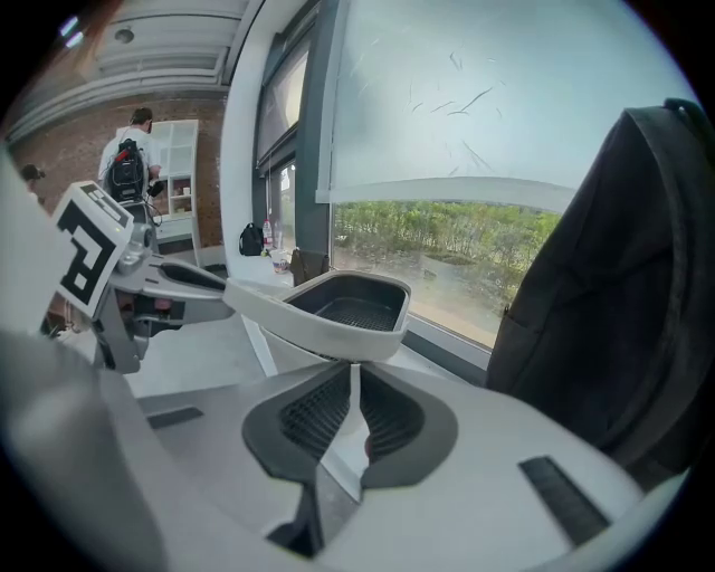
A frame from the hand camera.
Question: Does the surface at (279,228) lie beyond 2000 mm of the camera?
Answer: No.

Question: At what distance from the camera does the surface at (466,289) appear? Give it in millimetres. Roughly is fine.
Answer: ~363 mm.

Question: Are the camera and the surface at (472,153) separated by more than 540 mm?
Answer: No.

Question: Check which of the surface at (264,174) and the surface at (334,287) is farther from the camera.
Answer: The surface at (264,174).

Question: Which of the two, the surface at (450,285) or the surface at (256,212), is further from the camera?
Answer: The surface at (256,212).

